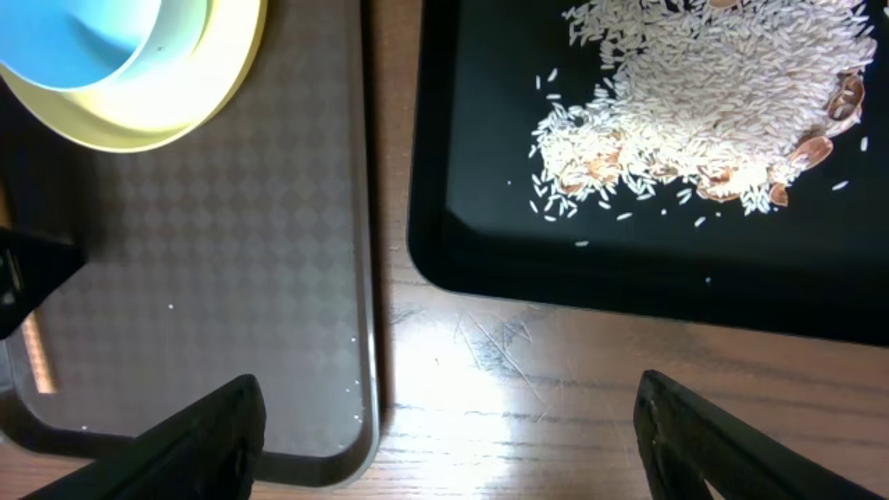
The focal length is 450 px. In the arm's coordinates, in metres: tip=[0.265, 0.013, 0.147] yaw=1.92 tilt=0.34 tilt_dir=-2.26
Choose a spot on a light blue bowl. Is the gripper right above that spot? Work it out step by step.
Light blue bowl: pixel (72, 40)
Where the gripper would land: (490, 283)
Error right in the image ≈ -0.242 m
Error up in the image ≈ 0.131 m
Image right, in the arm's axes = (cos(yaw), sin(yaw)) = (cos(1.92), sin(1.92)) = (-0.342, 0.940)
Image up, in the arm's axes = (-sin(yaw), cos(yaw)) = (-0.940, -0.342)
Move = error right × image right + error up × image up = -0.242 × (-0.342, 0.940) + 0.131 × (-0.940, -0.342) = (-0.040, -0.272) m
Target = tip + move = (0.265, 0.013) + (-0.040, -0.272) = (0.225, -0.259) m
Length of the move = √((-0.040)² + (-0.272)²) = 0.275 m
Lined up (within 0.02 m)? 0.275 ≥ 0.02, so no
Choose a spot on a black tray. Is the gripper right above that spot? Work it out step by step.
Black tray: pixel (782, 271)
Where the gripper would land: (490, 283)
Error right in the image ≈ 0.143 m
Error up in the image ≈ 0.007 m
Image right, in the arm's axes = (cos(yaw), sin(yaw)) = (cos(1.92), sin(1.92)) = (-0.342, 0.940)
Image up, in the arm's axes = (-sin(yaw), cos(yaw)) = (-0.940, -0.342)
Move = error right × image right + error up × image up = 0.143 × (-0.342, 0.940) + 0.007 × (-0.940, -0.342) = (-0.055, 0.132) m
Target = tip + move = (0.265, 0.013) + (-0.055, 0.132) = (0.210, 0.145) m
Length of the move = √((-0.055)² + 0.132²) = 0.143 m
Lined up (within 0.02 m)? 0.143 ≥ 0.02, so no
